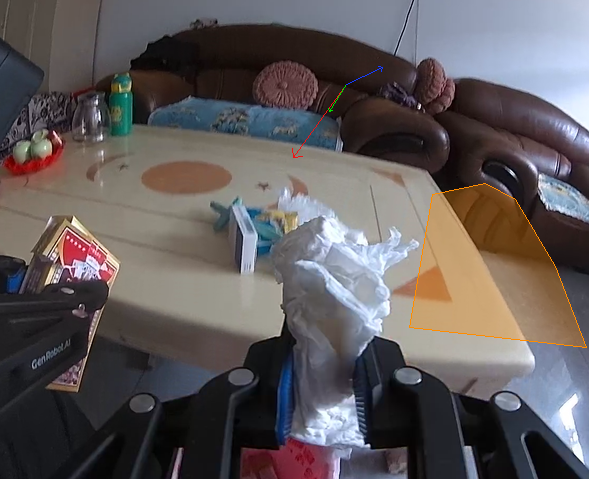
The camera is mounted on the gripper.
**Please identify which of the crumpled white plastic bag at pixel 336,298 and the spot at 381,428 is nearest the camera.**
spot at 381,428

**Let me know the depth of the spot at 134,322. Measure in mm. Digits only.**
368

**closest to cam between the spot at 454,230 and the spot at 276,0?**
spot at 454,230

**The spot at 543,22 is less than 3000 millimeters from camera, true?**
yep

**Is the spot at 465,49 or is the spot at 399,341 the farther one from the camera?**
spot at 465,49

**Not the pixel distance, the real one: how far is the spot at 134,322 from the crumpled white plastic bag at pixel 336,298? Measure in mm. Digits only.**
365

